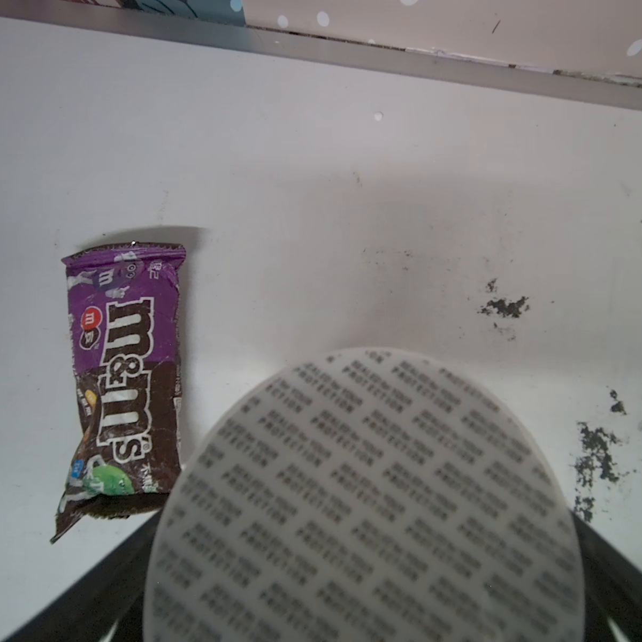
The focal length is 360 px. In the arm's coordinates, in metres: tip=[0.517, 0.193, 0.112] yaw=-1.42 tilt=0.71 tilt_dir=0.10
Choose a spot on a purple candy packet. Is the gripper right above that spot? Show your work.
Purple candy packet: pixel (122, 279)
Going straight down, the gripper lands at: (358, 470)
Error right in the image ~ -0.119 m
Error up in the image ~ 0.086 m
Image right, in the arm's axes = (cos(yaw), sin(yaw)) = (cos(-1.42), sin(-1.42)) = (0.150, -0.989)
Image up, in the arm's axes = (-sin(yaw), cos(yaw)) = (0.989, 0.150)
Move = error right * image right + error up * image up = -0.119 * (0.150, -0.989) + 0.086 * (0.989, 0.150) = (0.067, 0.131) m
Target = tip + move = (0.517, 0.193) + (0.067, 0.131) = (0.584, 0.324) m
Distance to move = sqrt(0.067**2 + 0.131**2) = 0.147 m
Lined up (within 0.02 m)? 0.147 >= 0.02, so no
